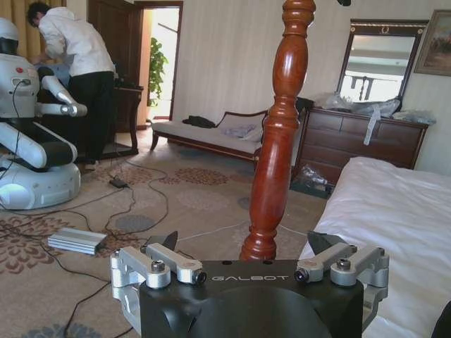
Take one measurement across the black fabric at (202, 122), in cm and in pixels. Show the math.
Actual size ~ 39.8 cm
Edge pixels: (188, 119), (215, 125)
Size in the image = sqrt((215 - 188)**2 + (125 - 119)**2) = 28 px
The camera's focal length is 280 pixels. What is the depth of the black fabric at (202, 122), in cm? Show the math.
Distance from the camera = focal length * actual size / size in the image = 280 * 39.8 / 28 = 398.0 cm
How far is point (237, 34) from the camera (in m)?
3.747
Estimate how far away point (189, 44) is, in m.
4.074
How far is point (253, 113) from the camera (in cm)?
382.9
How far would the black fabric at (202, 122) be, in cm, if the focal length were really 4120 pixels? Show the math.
Distance from the camera = focal length * actual size / size in the image = 4120 * 39.8 / 28 = 5856.3 cm
